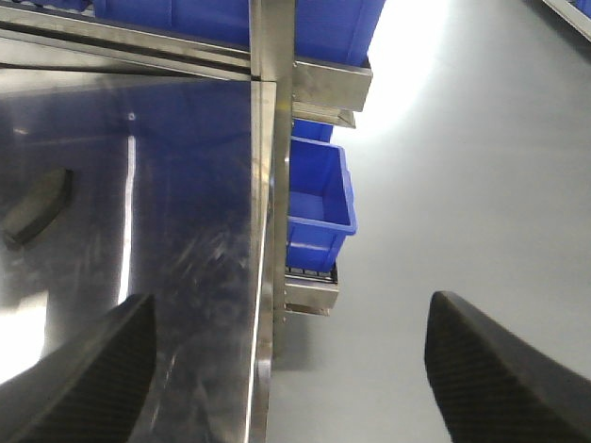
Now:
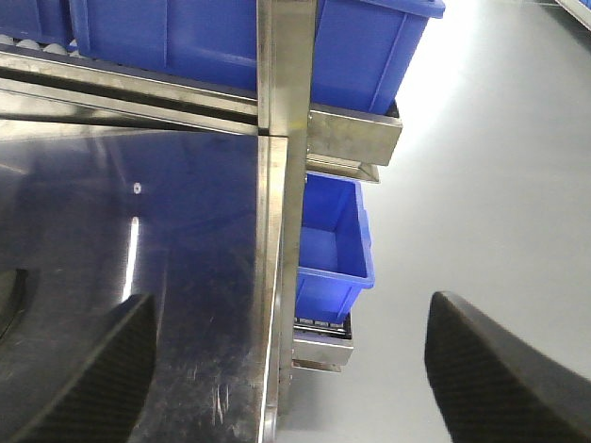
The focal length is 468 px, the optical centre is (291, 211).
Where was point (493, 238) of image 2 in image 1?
[468, 205]
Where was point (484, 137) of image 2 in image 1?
[462, 116]
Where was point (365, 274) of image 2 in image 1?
[348, 222]
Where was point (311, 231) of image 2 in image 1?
[299, 195]
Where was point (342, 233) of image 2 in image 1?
[328, 195]
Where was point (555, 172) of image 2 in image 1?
[527, 146]
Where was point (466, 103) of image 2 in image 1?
[444, 86]
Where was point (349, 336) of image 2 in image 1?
[335, 282]
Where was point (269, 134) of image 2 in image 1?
[260, 79]
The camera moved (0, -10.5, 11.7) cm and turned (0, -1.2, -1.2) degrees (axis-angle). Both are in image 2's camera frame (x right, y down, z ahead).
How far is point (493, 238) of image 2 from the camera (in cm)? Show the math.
In image 1: (468, 205)
Lens distortion: small
Corrected for the turn = (468, 205) rotated by (0, 1.2, 1.2) degrees = (479, 209)
Disparity in y = 209 - 238 = -29 px
Pixels from centre = 209 - 211 = -2 px
Depth = (focal length · move down - pixels from centre · move ahead) / disparity = (468 · (-10.5) - (-2) · 11.7) / (-29) = (-4914 - (-23.4)) / (-29) = -4890.6 / (-29) = 168.6 cm
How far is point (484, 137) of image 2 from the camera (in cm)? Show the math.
In image 1: (462, 116)
Lens distortion: small
Corrected for the turn = (462, 116) rotated by (0, 1.2, 1.2) degrees = (475, 119)
Disparity in y = 119 - 137 = -18 px
Pixels from centre = 119 - 211 = -92 px
Depth = (focal length · move down - pixels from centre · move ahead) / disparity = (468 · (-10.5) - (-92) · 11.7) / (-18) = (-4914 - (-1076.4)) / (-18) = -3837.6 / (-18) = 213.2 cm
